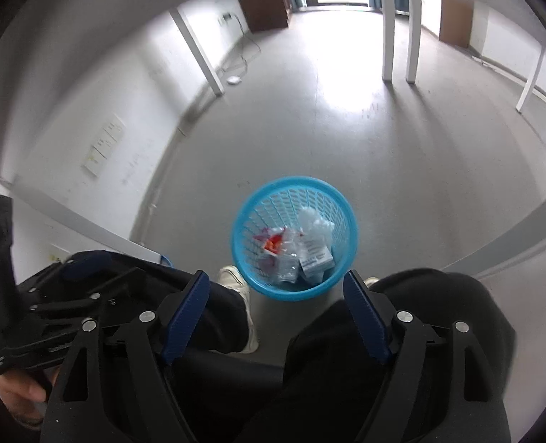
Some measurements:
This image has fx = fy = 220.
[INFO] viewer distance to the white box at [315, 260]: 51.1cm
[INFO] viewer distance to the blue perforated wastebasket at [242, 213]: 50.9cm
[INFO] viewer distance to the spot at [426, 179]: 66.9cm
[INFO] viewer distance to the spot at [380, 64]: 101.7cm
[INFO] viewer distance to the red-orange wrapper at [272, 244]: 54.8cm
